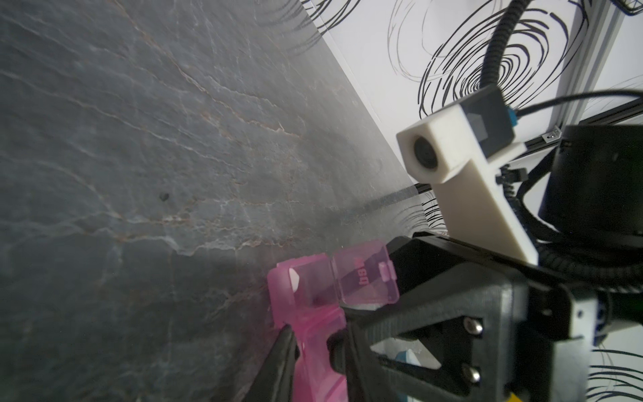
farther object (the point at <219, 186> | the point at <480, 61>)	the point at <480, 61>
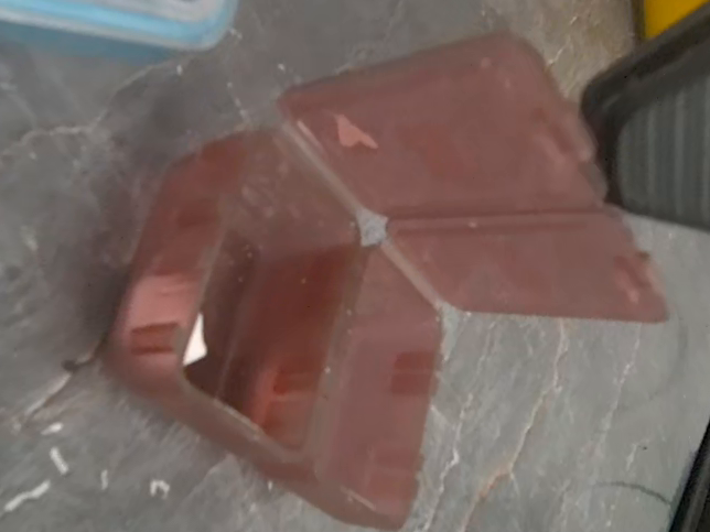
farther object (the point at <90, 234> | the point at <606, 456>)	the point at <606, 456>
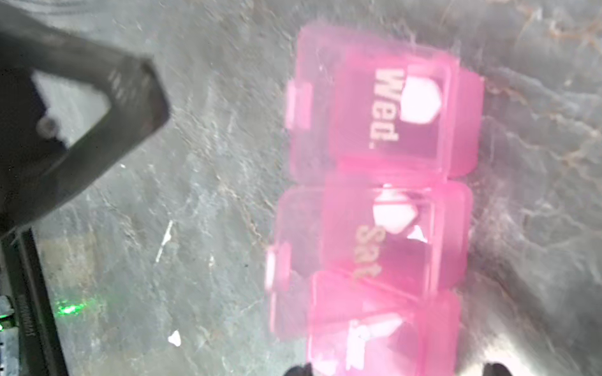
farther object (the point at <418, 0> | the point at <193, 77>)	the point at <193, 77>
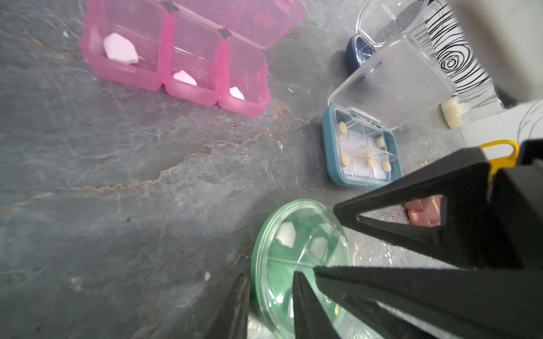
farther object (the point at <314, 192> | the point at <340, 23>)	the point at <340, 23>
